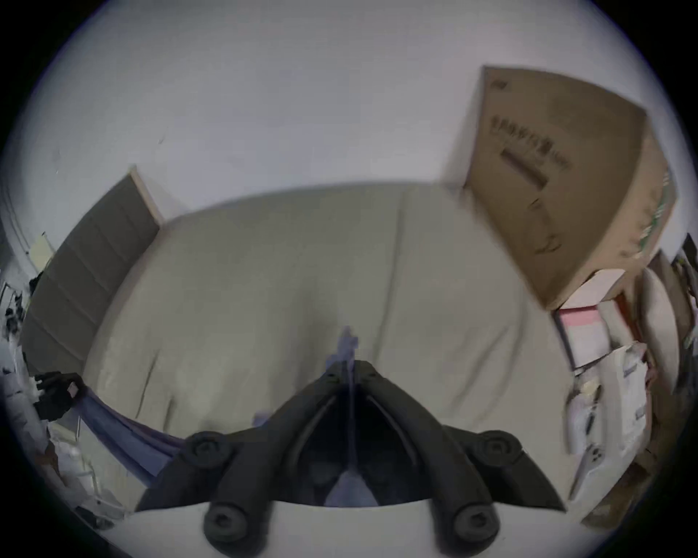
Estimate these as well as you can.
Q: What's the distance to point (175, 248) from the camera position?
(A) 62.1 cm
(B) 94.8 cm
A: (A) 62.1 cm
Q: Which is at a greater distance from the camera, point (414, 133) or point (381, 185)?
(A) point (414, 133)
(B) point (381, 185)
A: (B) point (381, 185)
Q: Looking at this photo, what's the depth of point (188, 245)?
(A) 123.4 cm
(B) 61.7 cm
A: (B) 61.7 cm
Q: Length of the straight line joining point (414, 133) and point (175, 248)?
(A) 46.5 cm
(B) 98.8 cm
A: (B) 98.8 cm
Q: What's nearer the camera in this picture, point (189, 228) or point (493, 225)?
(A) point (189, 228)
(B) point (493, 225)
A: (B) point (493, 225)
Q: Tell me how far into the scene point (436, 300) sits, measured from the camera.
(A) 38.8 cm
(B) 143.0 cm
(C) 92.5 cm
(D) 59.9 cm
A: (A) 38.8 cm
